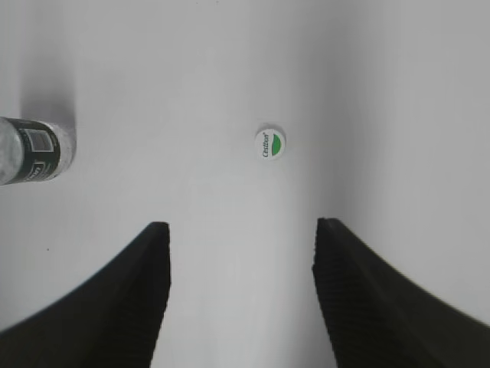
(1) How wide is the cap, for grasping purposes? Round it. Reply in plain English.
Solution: To grasp the cap, the gripper must open about 3 centimetres.
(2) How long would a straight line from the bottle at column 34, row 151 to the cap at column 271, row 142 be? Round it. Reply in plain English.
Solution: From the bottle to the cap it is 21 centimetres.
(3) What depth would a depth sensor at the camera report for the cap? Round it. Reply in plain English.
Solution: From where the picture was taken, the cap is about 37 centimetres away.
